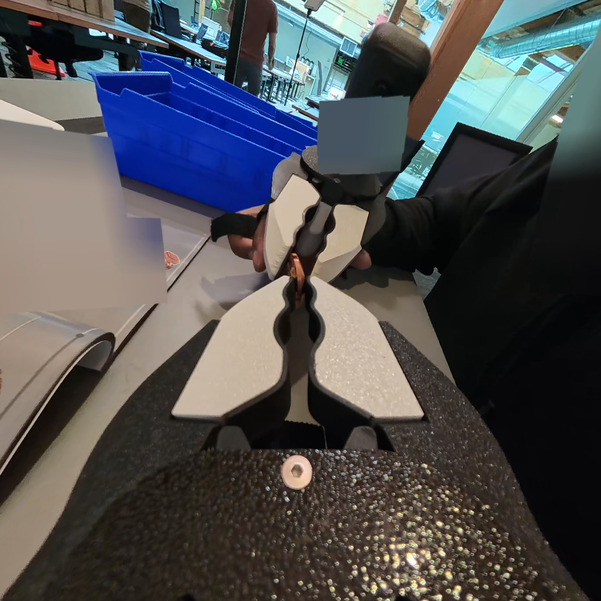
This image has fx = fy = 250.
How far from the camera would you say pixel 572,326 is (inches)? 8.2 inches
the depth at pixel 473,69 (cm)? 379.4 centimetres
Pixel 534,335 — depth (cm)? 22.9 centimetres
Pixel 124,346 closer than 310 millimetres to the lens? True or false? true
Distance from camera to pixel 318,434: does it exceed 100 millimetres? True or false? true
